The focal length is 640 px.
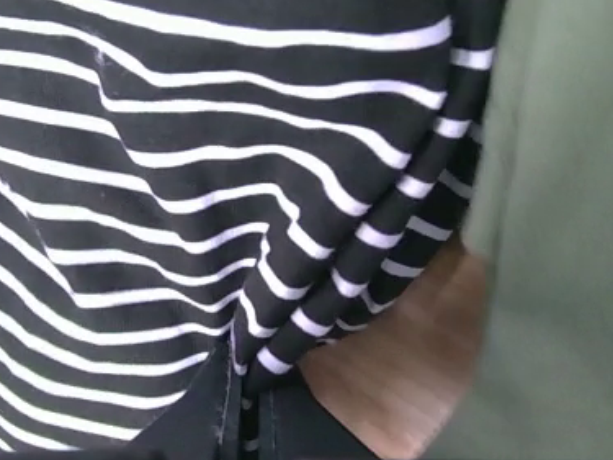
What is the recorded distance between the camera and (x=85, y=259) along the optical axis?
16.8 cm

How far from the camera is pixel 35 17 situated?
5.77 inches

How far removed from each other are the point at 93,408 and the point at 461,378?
4.73 inches

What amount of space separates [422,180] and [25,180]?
4.54 inches

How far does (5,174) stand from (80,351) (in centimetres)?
5.6

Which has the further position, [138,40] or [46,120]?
[46,120]

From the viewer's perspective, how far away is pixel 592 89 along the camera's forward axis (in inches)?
3.06

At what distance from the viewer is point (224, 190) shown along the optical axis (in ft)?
0.43

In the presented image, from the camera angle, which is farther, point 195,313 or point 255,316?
point 195,313

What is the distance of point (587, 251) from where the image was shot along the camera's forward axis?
3.30 inches

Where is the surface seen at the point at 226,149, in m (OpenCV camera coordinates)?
(-0.016, -0.016, 0.127)

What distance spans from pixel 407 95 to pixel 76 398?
0.480 ft

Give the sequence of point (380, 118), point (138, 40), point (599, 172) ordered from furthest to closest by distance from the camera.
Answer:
point (138, 40) > point (380, 118) > point (599, 172)

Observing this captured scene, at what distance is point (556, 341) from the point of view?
0.296 ft

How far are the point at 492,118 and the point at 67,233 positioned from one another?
118 millimetres

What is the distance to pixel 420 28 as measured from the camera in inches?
3.90

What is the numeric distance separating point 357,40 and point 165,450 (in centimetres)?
6.9

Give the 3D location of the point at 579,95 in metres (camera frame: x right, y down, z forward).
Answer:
(0.032, -0.016, 0.079)

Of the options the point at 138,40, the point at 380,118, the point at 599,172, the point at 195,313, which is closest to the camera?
the point at 599,172

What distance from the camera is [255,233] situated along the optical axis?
0.13 meters

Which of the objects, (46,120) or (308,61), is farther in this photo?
(46,120)

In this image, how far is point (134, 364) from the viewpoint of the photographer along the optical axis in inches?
7.00

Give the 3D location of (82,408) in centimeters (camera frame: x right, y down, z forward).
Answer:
(-7.1, 5.6, 19.4)
